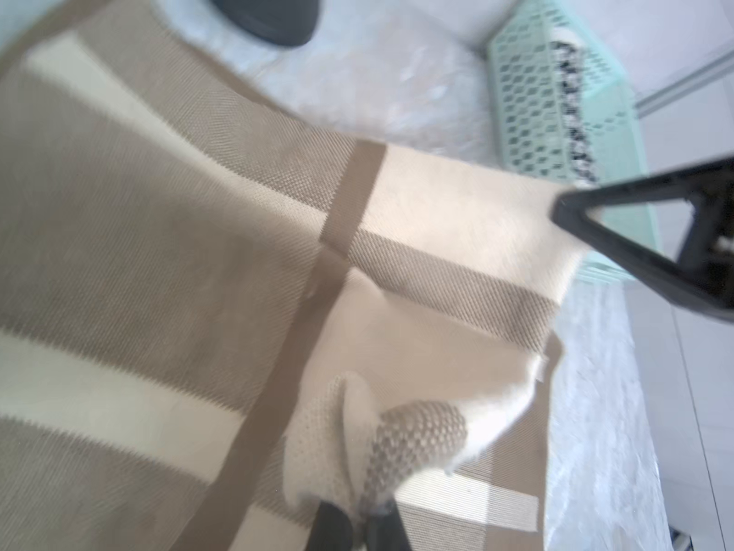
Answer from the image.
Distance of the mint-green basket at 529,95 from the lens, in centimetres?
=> 37.9 cm.
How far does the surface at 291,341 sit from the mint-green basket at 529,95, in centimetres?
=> 38.9 cm.
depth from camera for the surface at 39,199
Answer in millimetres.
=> 154 mm.
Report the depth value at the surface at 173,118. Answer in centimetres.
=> 18.8 cm.
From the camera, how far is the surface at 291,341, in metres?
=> 0.191 m.
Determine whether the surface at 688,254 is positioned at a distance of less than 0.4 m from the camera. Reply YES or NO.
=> YES.
